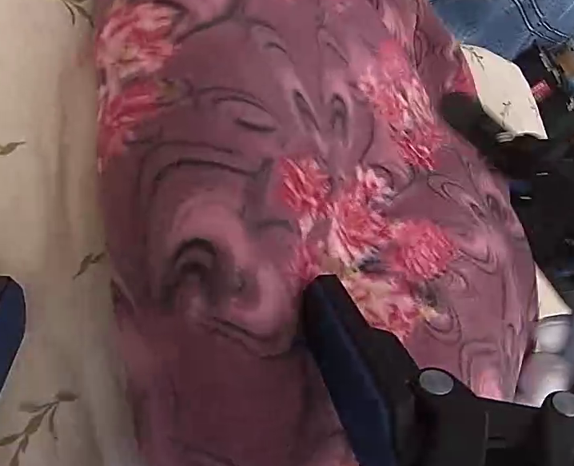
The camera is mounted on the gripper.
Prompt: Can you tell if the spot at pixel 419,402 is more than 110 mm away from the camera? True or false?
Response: false

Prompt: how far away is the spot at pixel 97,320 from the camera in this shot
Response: Somewhere near 118 mm.

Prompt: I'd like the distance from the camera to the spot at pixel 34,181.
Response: 112 mm or so.

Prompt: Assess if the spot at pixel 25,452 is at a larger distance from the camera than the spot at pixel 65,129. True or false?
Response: false

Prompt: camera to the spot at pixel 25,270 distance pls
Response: 107 mm or so.

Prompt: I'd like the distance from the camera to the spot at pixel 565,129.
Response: Looks like 494 mm.

